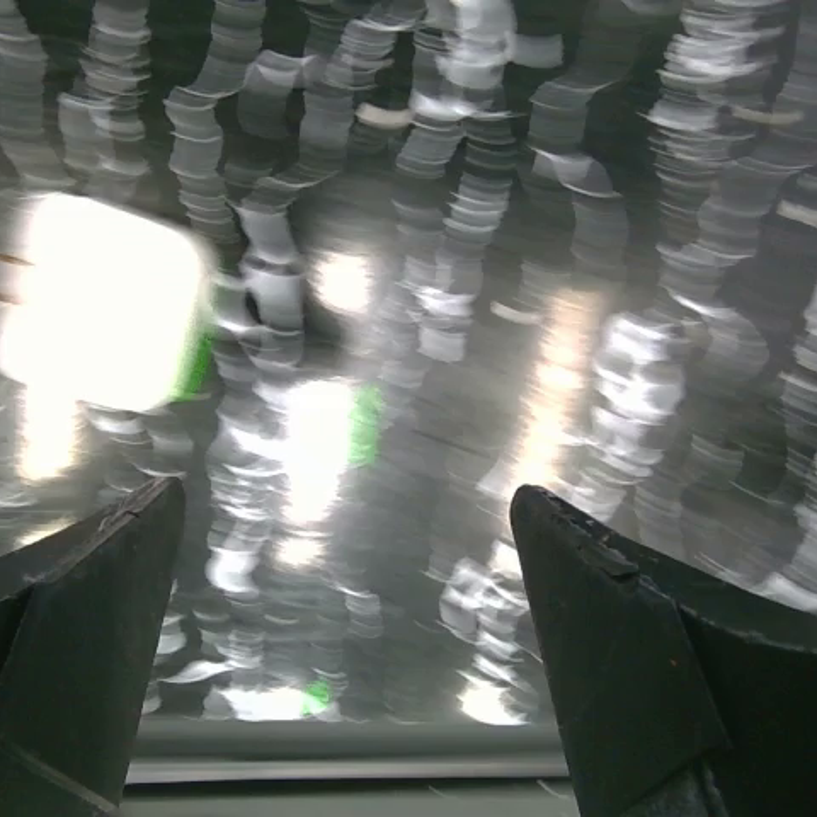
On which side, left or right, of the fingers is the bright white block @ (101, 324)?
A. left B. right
A. left
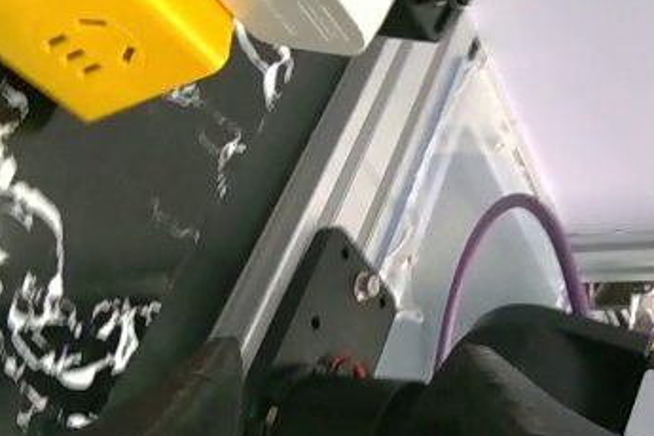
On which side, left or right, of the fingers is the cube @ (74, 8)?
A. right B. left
B. left
